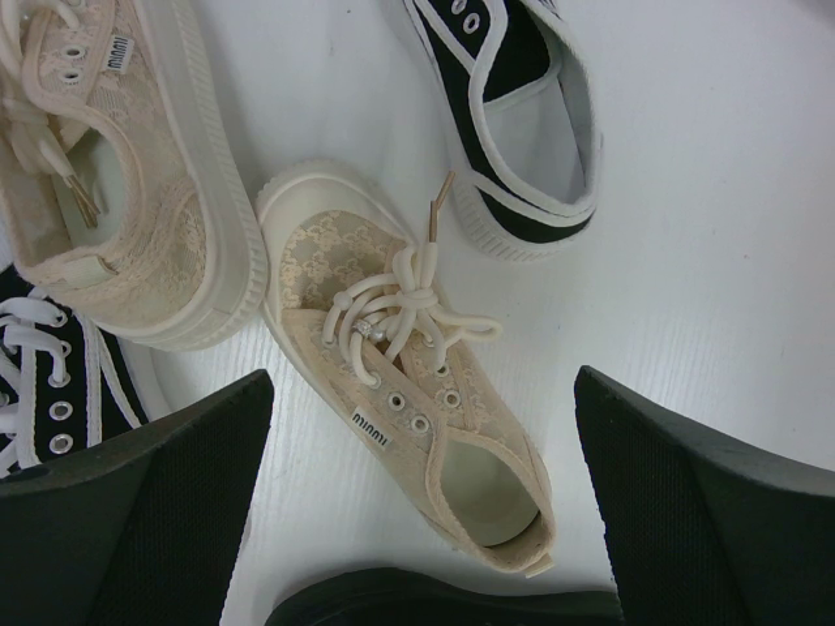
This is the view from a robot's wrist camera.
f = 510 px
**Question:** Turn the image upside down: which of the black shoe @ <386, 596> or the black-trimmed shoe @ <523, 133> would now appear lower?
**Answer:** the black-trimmed shoe

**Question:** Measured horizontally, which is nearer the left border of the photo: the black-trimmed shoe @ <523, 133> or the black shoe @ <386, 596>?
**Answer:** the black shoe

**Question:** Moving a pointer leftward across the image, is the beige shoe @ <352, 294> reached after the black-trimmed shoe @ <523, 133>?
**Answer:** yes

